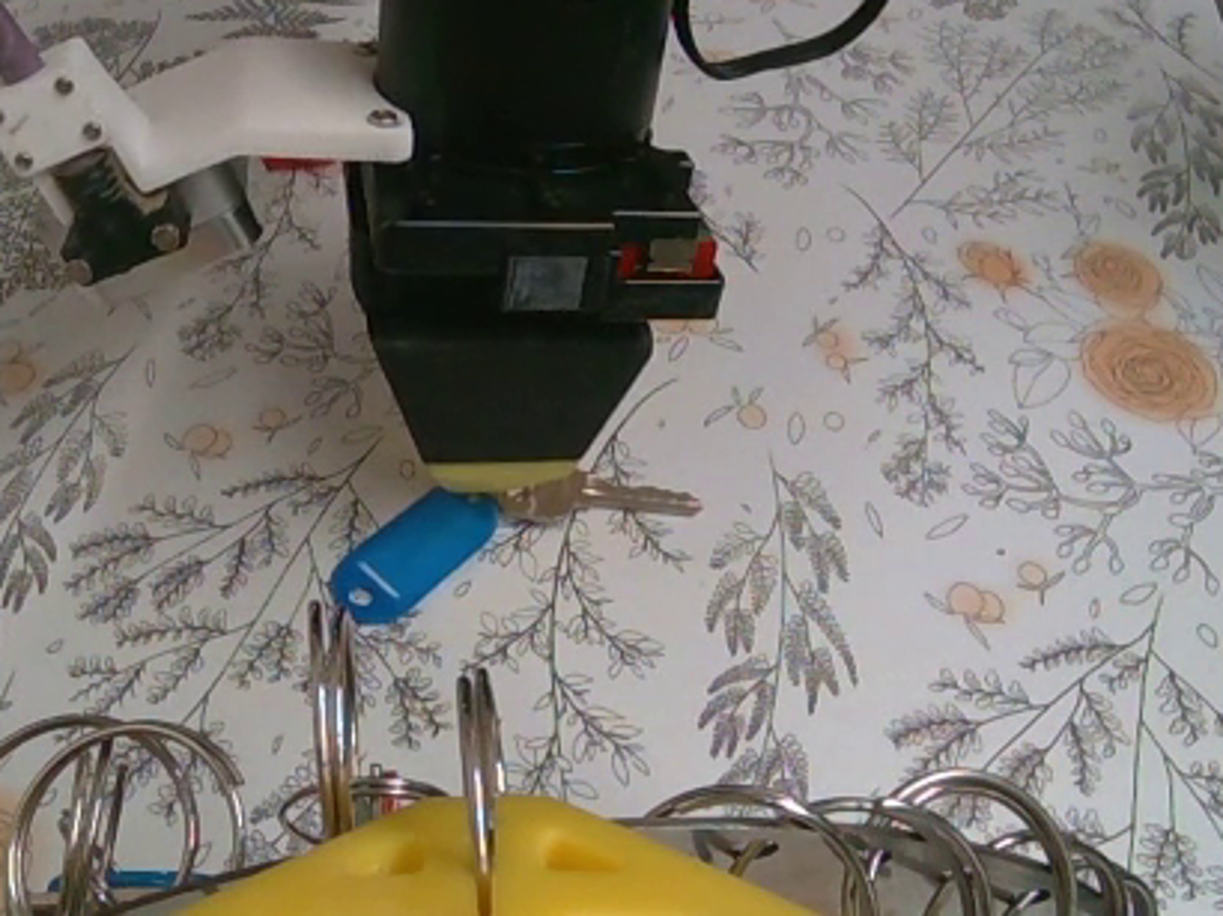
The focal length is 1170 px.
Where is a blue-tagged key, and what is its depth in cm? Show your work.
Pixel: (380, 583)
Opposite edges: (390, 522), (441, 580)
Size in the image = sqrt((441 - 390)^2 + (580 - 522)^2) = 77 px
Physical size: about 1.9 cm
Distance = focal length * physical size / size in the image = 1170 * 1.9 / 77 = 28.9 cm
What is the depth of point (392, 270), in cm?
20.5
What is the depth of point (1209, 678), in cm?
27.3
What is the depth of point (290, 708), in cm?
26.7
